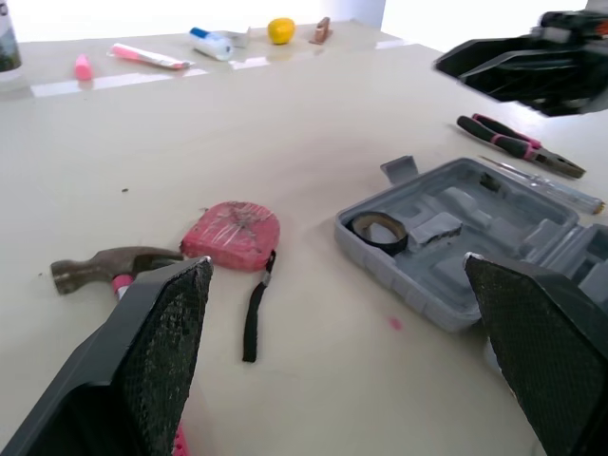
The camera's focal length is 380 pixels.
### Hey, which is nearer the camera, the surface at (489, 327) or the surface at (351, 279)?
the surface at (489, 327)

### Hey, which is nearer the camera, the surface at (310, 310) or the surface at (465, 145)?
the surface at (310, 310)

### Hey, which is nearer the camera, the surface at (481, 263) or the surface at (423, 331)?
the surface at (481, 263)

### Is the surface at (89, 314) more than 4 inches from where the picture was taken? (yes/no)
yes

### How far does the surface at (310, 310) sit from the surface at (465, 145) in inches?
12.5 inches

